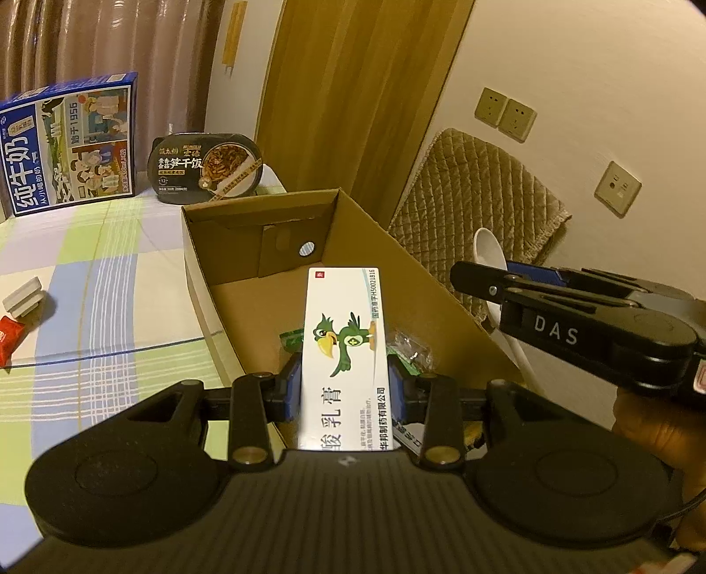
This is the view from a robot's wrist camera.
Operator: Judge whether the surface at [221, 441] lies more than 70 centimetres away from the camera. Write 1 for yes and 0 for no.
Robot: 0
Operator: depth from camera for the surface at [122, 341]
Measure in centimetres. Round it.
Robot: Close to 32 centimetres.
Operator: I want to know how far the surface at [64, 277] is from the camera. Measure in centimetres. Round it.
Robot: 34 centimetres.
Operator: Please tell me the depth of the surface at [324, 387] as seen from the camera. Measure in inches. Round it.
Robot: About 5 inches from the camera.
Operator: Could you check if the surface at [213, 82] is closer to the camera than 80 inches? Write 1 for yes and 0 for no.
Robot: 1
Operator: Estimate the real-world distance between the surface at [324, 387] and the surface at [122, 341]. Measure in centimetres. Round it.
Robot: Around 32 centimetres, point to point.
